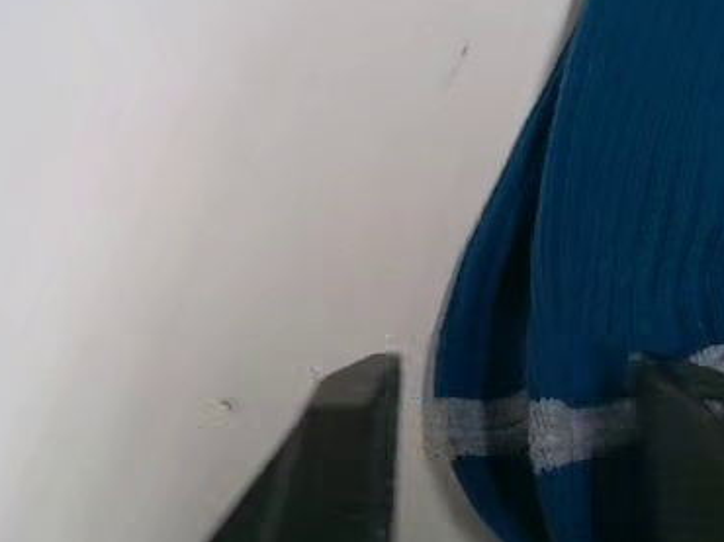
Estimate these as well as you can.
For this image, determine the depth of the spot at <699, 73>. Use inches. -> 4.4in
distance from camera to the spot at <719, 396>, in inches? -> 3.1in
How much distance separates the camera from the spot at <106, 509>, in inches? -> 4.3in
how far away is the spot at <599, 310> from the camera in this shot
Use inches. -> 3.9in
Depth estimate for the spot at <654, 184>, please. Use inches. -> 4.1in
